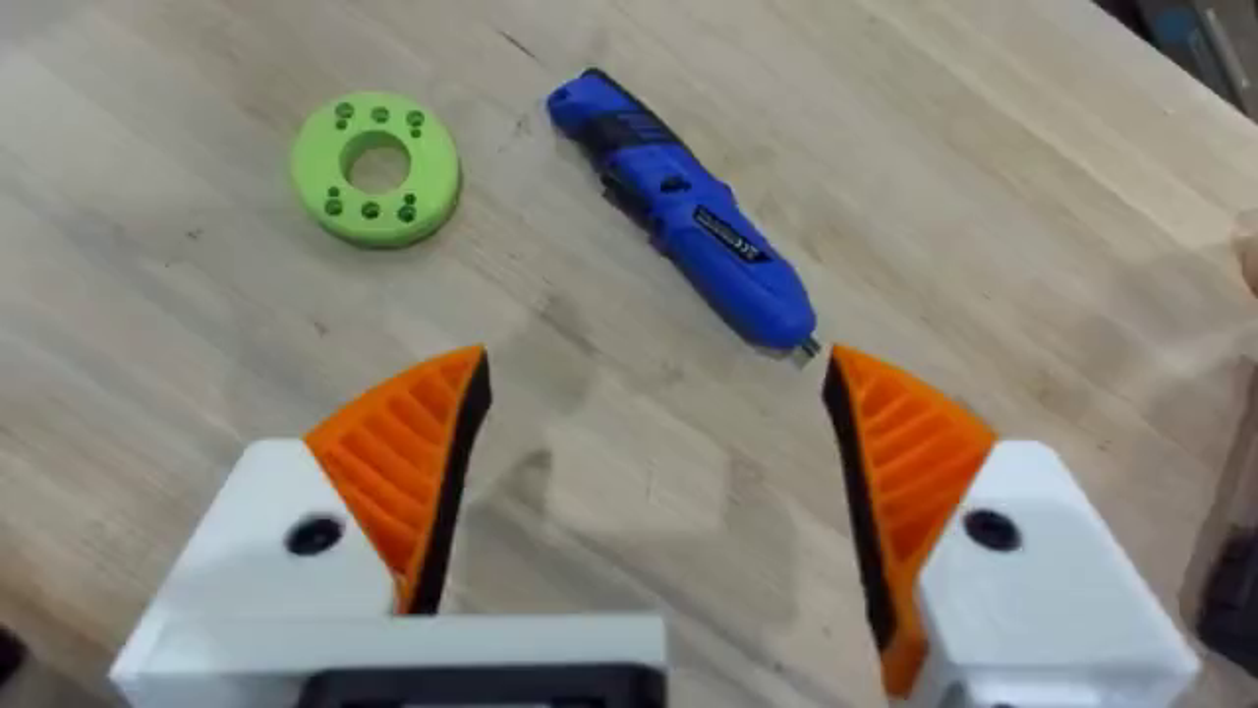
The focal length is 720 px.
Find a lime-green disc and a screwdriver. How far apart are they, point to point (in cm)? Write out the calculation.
Lime-green disc: at (378, 172), depth ≈ 41.5 cm
Screwdriver: at (677, 207), depth ≈ 40.5 cm
Difference across the image ≈ 17.3 cm
Depth difference = 41.5 − 40.5 = 1.0 cm
Straight-line distance = √(difference across the image² + depth difference²) = √(17.3² + 1.0²) = 17.3 cm
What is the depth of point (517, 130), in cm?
43.9
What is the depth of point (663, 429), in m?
0.419
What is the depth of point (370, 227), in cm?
39.1
